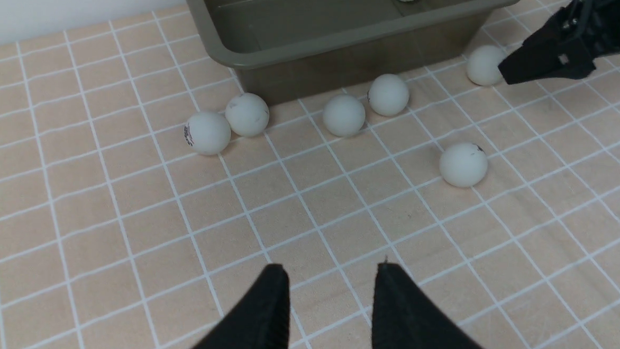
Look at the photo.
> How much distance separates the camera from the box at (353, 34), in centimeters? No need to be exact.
40 centimeters
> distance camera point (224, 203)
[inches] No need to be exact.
16 inches
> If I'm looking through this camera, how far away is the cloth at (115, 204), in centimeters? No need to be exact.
41 centimeters
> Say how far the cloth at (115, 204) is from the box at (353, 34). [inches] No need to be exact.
10 inches
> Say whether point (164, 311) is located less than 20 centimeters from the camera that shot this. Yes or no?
No
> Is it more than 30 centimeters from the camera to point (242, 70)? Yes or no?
Yes
